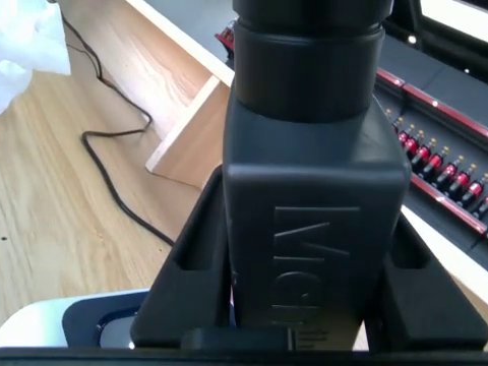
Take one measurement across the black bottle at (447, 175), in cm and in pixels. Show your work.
Physical size ≈ 21.8 cm
Edges: (437, 188), (462, 157)
Size in the image = √((462 − 437)² + (188 − 157)²) = 40 px
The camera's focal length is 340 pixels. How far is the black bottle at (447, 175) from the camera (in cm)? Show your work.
Depth = focal length × physical size ÷ size in the image = 340 × 21.8 ÷ 40 = 185.3 cm
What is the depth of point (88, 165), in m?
0.360
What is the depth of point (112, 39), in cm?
77.3
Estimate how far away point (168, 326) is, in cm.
6.8
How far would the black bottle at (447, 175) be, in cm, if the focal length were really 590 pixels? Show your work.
Depth = focal length × physical size ÷ size in the image = 590 × 21.8 ÷ 40 = 321.6 cm
